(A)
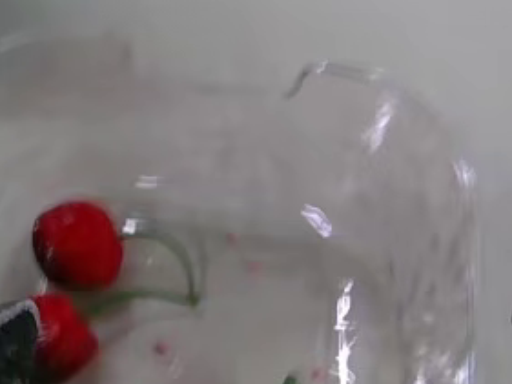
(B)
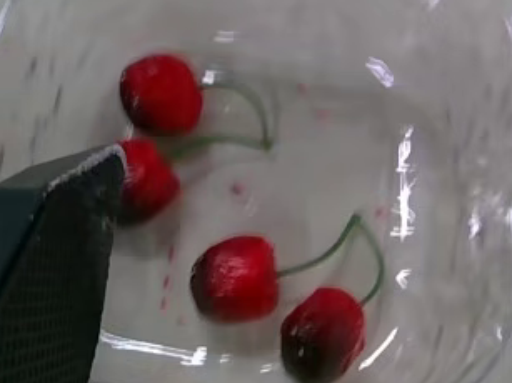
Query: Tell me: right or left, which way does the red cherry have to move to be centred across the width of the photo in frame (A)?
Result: right
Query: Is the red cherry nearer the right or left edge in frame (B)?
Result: left
